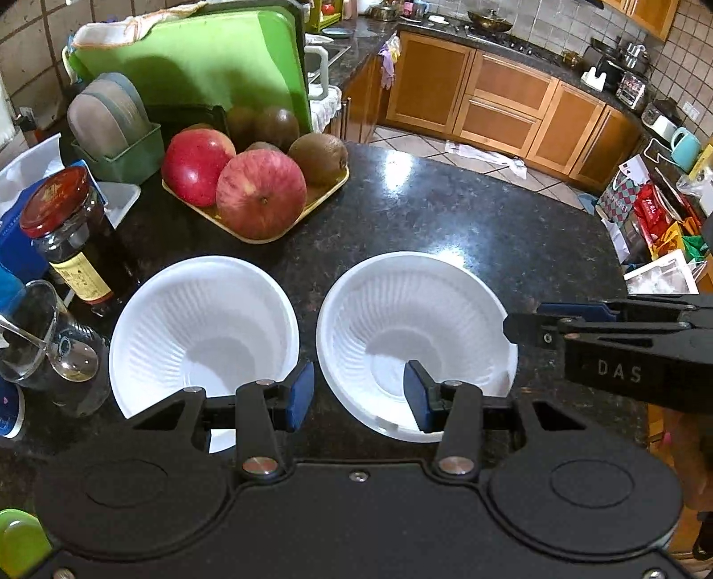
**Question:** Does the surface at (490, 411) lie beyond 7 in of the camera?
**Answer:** no

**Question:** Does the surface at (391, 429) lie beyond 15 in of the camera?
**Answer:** no

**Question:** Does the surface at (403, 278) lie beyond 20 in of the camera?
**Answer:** no

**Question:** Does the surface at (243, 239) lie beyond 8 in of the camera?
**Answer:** yes

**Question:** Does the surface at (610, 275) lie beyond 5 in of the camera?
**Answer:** yes

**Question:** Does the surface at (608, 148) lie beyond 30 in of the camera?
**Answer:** yes

